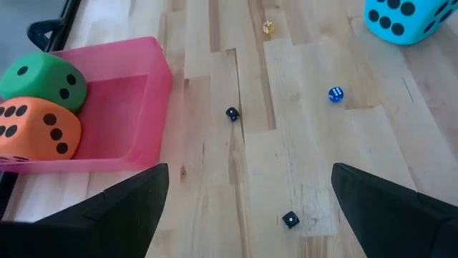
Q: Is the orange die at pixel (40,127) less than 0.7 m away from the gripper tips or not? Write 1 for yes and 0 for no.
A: 1
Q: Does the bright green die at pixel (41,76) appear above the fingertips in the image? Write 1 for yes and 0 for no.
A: 1.
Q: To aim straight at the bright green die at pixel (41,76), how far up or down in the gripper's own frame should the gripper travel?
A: Shift 0.017 m up to line up.
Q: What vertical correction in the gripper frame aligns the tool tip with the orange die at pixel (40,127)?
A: In the tool frame, the vertical correction needed to align with the orange die at pixel (40,127) is 0.042 m down.
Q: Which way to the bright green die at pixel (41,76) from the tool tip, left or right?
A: For the bright green die at pixel (41,76), it's left.
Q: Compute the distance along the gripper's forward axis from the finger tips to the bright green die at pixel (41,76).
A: Around 0.236 m forward.
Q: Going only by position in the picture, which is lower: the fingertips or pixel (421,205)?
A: Pixel (421,205) is lower in the picture.
